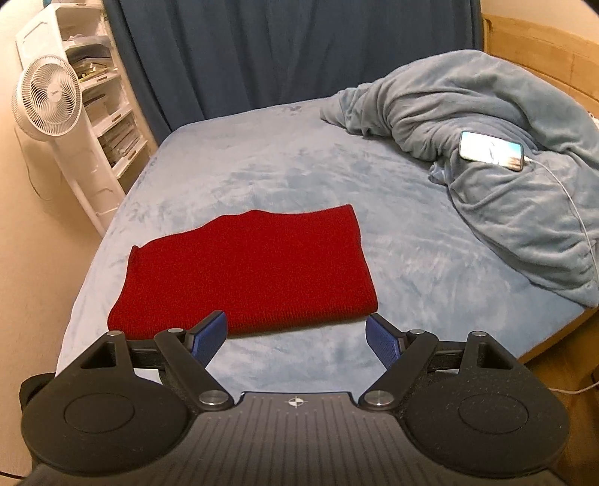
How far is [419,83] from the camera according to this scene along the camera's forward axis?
2.057 ft

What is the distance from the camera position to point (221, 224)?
64.8cm

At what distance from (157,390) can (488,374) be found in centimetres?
8.6

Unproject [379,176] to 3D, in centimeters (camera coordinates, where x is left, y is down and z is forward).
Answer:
(-22.7, -21.1, 74.4)

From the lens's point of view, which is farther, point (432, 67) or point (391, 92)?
point (391, 92)

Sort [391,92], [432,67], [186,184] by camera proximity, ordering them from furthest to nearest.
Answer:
1. [186,184]
2. [391,92]
3. [432,67]

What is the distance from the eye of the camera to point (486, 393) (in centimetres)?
5.1

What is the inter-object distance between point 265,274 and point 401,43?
1488 mm

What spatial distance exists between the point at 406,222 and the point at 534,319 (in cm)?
35.5

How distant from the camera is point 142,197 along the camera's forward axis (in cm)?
88.2

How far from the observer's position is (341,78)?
130.6 centimetres

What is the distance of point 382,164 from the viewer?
0.79 meters

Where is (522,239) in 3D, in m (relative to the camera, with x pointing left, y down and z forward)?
(-0.438, -0.023, 0.416)

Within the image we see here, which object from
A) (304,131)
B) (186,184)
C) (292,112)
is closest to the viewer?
(186,184)

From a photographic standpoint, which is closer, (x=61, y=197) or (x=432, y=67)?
(x=432, y=67)

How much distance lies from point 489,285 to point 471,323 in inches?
3.92

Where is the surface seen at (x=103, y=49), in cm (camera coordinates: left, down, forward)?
(102.0, -105.9, 89.4)

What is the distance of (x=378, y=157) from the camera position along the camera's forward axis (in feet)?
2.70

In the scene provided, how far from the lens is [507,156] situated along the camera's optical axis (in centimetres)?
45.7

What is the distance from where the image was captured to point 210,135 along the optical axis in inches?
47.63

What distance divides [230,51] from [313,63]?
1.464 ft

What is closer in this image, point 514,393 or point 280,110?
point 514,393

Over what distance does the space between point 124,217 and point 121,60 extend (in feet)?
3.43
